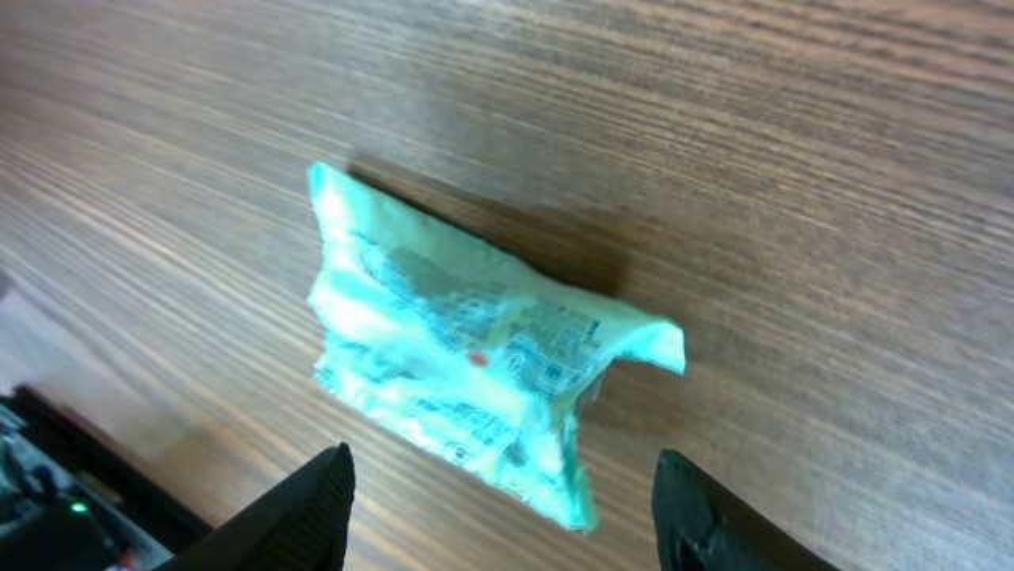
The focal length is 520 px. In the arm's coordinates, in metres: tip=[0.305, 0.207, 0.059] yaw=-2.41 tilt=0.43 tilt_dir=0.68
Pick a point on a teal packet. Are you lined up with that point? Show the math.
Teal packet: pixel (469, 346)
Where the gripper would land: (558, 384)
Error right in the image ≈ -0.026 m
Error up in the image ≈ 0.001 m
Image right, in the arm's axes = (cos(yaw), sin(yaw)) = (cos(-2.41), sin(-2.41)) = (-0.744, -0.668)
Image up, in the arm's axes = (-sin(yaw), cos(yaw)) = (0.668, -0.744)
Move = error right × image right + error up × image up = -0.026 × (-0.744, -0.668) + 0.001 × (0.668, -0.744) = (0.020, 0.017) m
New position = tip + move = (0.305, 0.207) + (0.020, 0.017) = (0.325, 0.224) m
Distance to move = √(0.020² + 0.017²) = 0.026 m
Lined up (within 0.02 m)? 0.026 ≥ 0.02, so no
